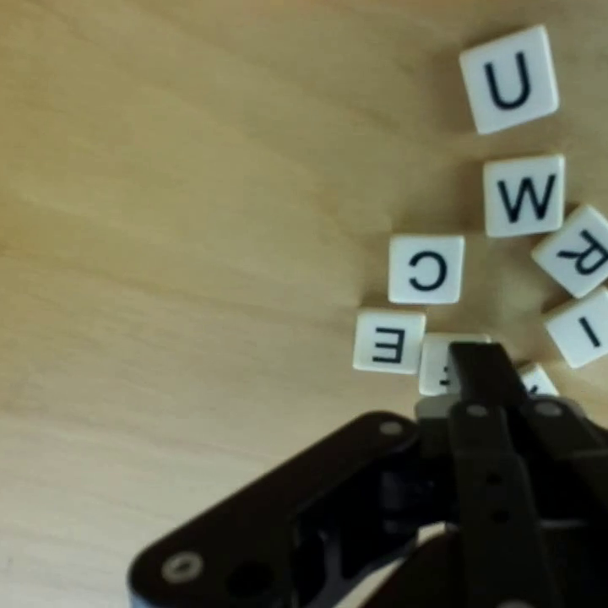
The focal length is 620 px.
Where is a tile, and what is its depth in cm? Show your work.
Position in the image: (509, 77)
Edges: (467, 92), (553, 68)
Size in the image = √((553 - 467)² + (92 - 68)²) = 89 px
Actual size ≈ 1.9 cm
Depth = focal length × actual size / size in the image = 620 × 1.9 / 89 = 13.2 cm
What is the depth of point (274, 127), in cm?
14.5
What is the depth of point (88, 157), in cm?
14.9
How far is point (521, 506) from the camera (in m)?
0.091
